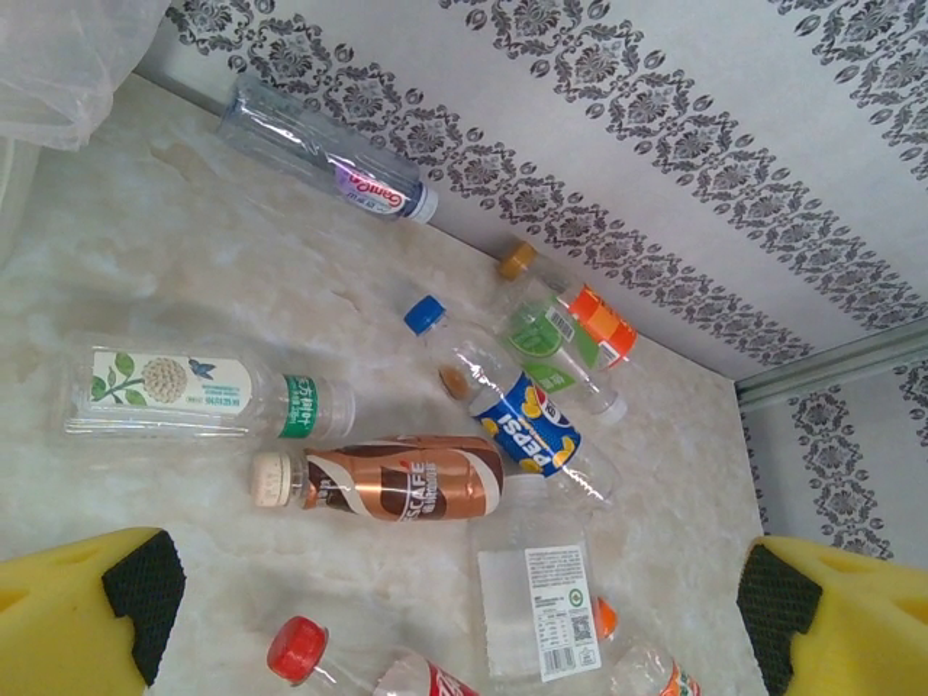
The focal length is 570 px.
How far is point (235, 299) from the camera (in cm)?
39.7
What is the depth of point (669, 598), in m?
0.558
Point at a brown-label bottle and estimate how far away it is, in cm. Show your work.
Position in the image: (427, 477)
Edges: (309, 478), (502, 478)
Span in the image = 502 - 309 = 193 px
Physical span ≈ 13.1 cm
Depth = focal length · physical span / span in the image = 570 · 13.1 / 193 = 38.7 cm
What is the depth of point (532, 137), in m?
0.472
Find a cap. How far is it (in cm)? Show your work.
Position in the image: (295, 653)
Edges: (276, 637), (317, 661)
Span in the image = √((317 - 276)² + (661 - 637)²) = 48 px
Physical span ≈ 2.6 cm
Depth = focal length · physical span / span in the image = 570 · 2.6 / 48 = 30.9 cm
